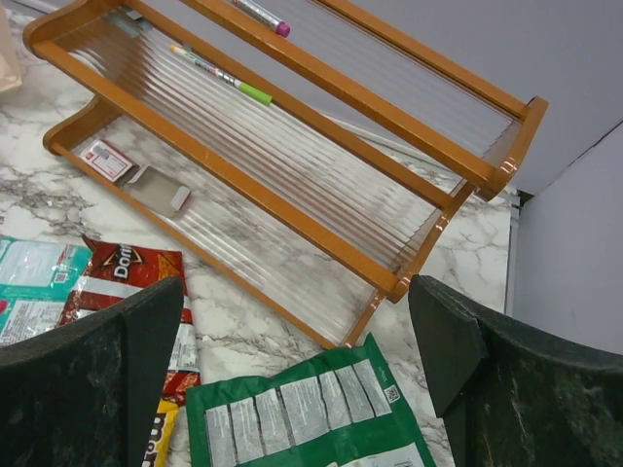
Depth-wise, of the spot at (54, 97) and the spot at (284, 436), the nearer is the spot at (284, 436).
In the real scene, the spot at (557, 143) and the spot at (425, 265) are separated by 28.2 cm, point to point.
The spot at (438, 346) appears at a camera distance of 11.7 cm.
